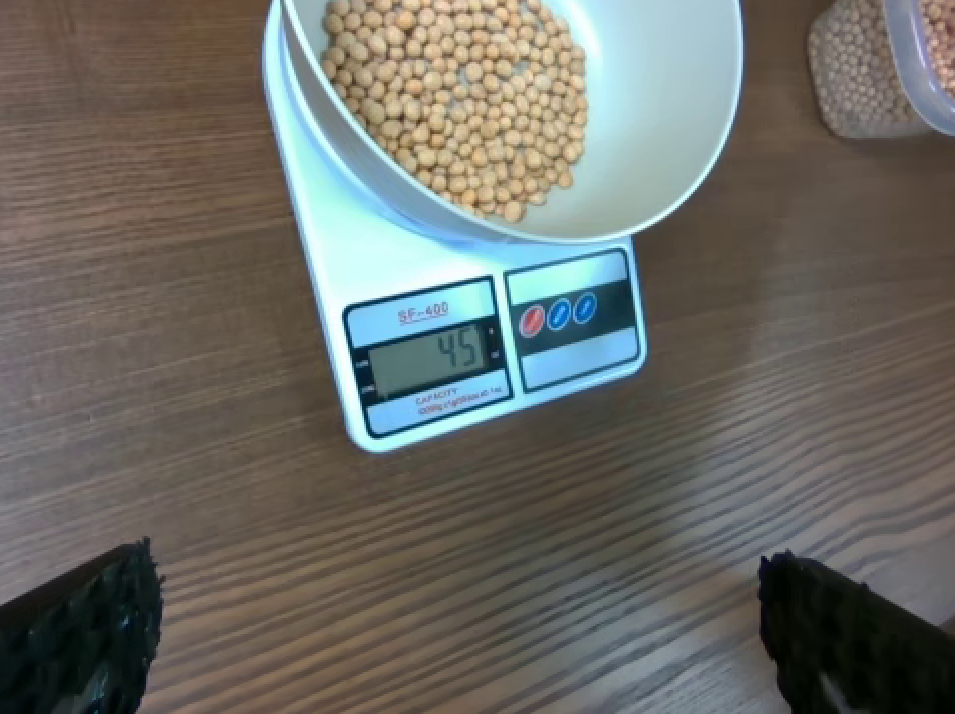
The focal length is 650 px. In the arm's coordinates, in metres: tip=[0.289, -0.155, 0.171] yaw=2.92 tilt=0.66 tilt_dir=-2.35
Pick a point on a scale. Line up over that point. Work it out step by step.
Scale: at (477, 327)
Going straight down, the gripper lands at: (302, 473)
Gap right in the image ≈ 0.068 m
Gap up in the image ≈ 0.061 m
Image right, in the arm's axes = (cos(yaw), sin(yaw)) = (cos(2.92), sin(2.92)) = (-0.976, 0.220)
Image up, in the arm's axes = (-sin(yaw), cos(yaw)) = (-0.220, -0.976)
Move = gap right * image right + gap up * image up = 0.068 * (-0.976, 0.220) + 0.061 * (-0.220, -0.976) = (-0.080, -0.045) m
Goal = tip + move = (0.289, -0.155) + (-0.080, -0.045) = (0.209, -0.200) m
Distance to move = sqrt((-0.080)^2 + (-0.045)^2) = 0.092 m
Lined up to begin with (within 0.02 m)? 0.092 >= 0.02, so no
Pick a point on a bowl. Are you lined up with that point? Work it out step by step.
Bowl: at (659, 41)
Going straight down, the gripper lands at: (302, 473)
Gap right in the image ≈ 0.124 m
Gap up in the image ≈ 0.176 m
Image right, in the arm's axes = (cos(yaw), sin(yaw)) = (cos(2.92), sin(2.92)) = (-0.976, 0.220)
Image up, in the arm's axes = (-sin(yaw), cos(yaw)) = (-0.220, -0.976)
Move = gap right * image right + gap up * image up = 0.124 * (-0.976, 0.220) + 0.176 * (-0.220, -0.976) = (-0.160, -0.144) m
Goal = tip + move = (0.289, -0.155) + (-0.160, -0.144) = (0.129, -0.299) m
Distance to move = sqrt((-0.160)^2 + (-0.144)^2) = 0.215 m
Lined up (within 0.02 m)? 0.215 >= 0.02, so no
